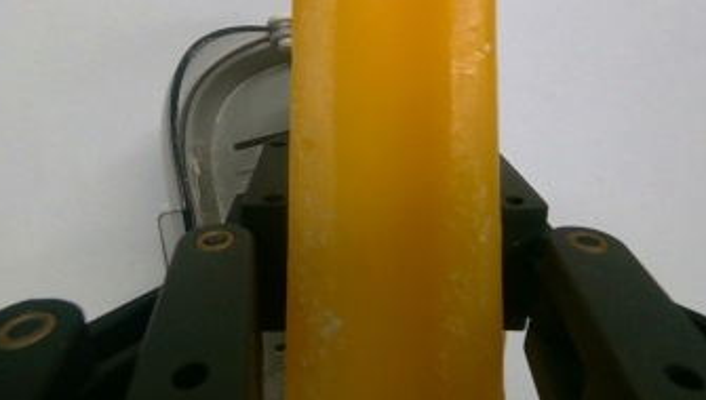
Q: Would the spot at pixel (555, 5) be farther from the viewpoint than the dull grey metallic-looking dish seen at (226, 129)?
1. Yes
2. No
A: 1
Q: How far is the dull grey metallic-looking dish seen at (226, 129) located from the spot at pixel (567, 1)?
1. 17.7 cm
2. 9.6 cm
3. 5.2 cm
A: 1
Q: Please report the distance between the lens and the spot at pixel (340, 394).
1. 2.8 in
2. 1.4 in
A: 1
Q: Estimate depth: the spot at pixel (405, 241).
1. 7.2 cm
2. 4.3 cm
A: 1
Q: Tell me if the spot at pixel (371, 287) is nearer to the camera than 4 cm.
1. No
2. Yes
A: 1
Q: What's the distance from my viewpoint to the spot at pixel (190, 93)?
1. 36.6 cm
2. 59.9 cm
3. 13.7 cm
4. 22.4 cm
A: 3
